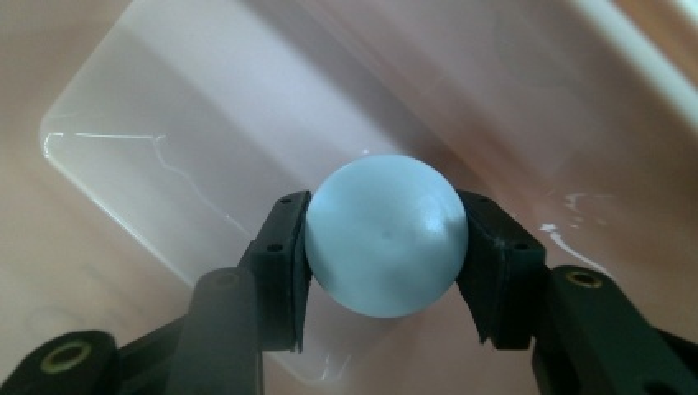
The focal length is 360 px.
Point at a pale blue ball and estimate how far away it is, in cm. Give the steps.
Position in the image: (384, 236)
Edges: (305, 236), (468, 236)
Apparent size = 468 - 305 = 163 px
Actual size ≈ 4.0 cm
Depth = focal length · actual size / apparent size = 360 · 4.0 / 163 = 8.8 cm
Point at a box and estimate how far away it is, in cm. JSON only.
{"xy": [190, 155], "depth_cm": 17.7}
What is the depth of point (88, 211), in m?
0.186
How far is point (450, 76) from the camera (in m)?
0.165
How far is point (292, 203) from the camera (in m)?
0.097
